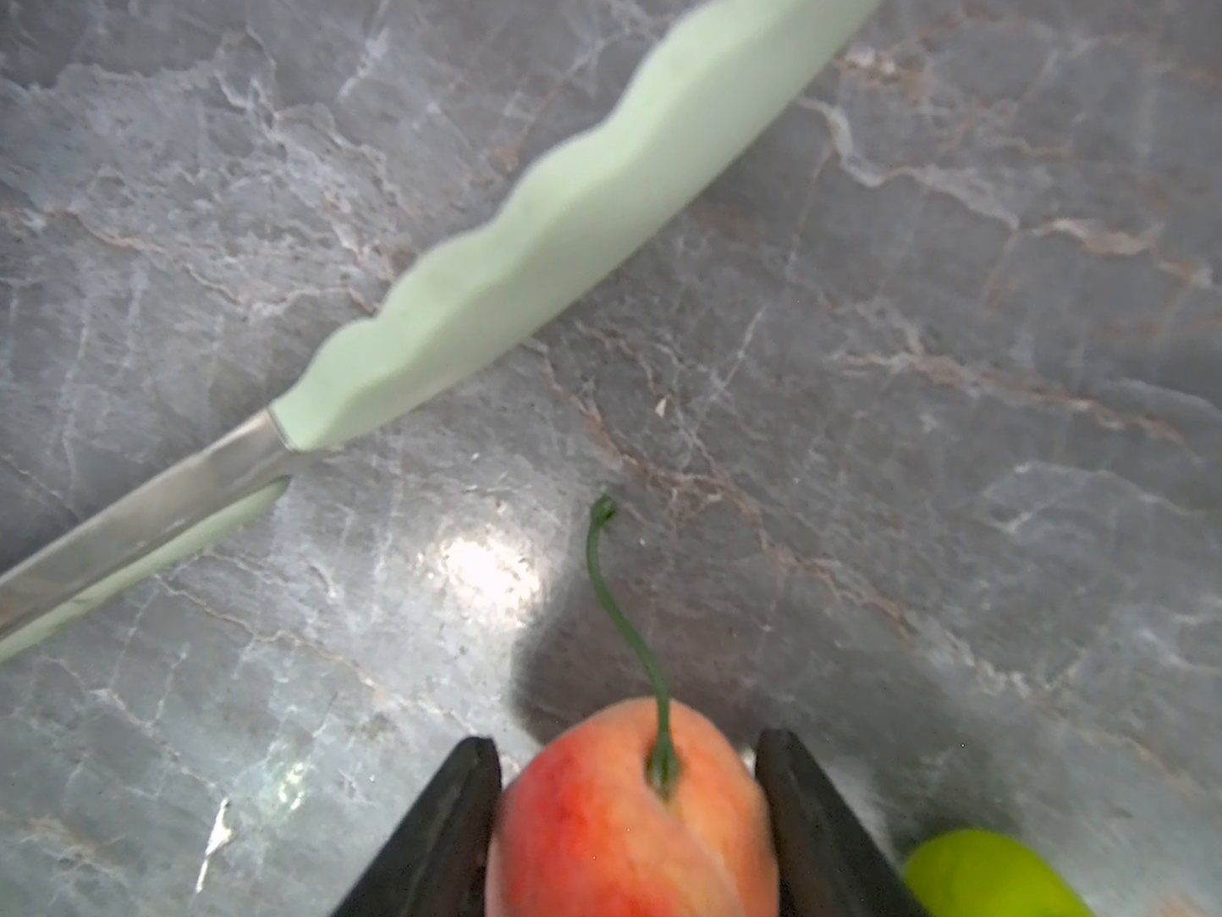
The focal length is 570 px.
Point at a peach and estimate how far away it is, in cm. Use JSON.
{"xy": [618, 864], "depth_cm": 6.8}
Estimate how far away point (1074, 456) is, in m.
0.09
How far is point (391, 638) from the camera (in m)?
0.11
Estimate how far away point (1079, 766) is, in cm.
9.4
